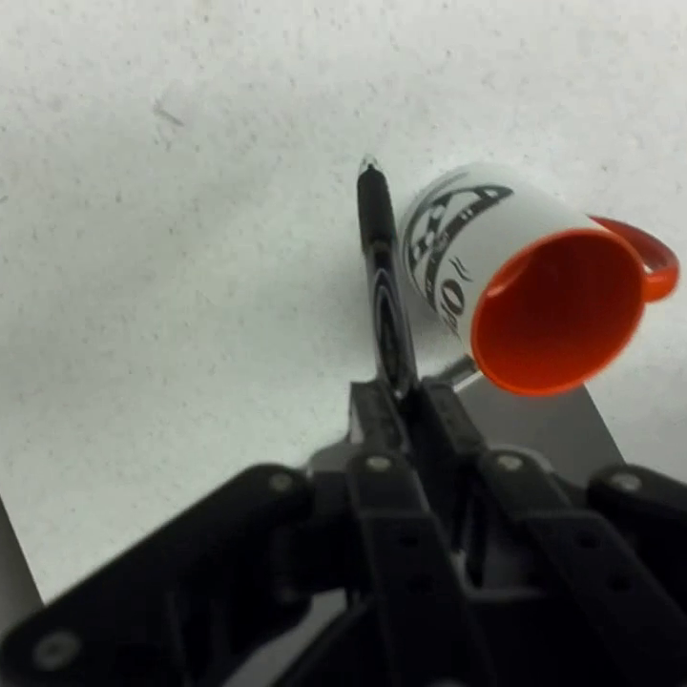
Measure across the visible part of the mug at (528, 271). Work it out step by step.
Actual size ~ 12.5 cm
Endpoints: (428, 186), (621, 349)
Size in pixels = sqrt((621 - 428)**2 + (349 - 186)**2) = 253 px
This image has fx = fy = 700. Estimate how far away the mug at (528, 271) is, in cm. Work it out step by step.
Distance = focal length * actual size / size in pixels = 700 * 12.5 / 253 = 34.6 cm
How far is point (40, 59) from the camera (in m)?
0.314
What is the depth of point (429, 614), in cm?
8.3
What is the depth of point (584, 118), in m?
0.372
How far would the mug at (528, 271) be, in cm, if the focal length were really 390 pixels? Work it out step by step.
Distance = focal length * actual size / size in pixels = 390 * 12.5 / 253 = 19.3 cm
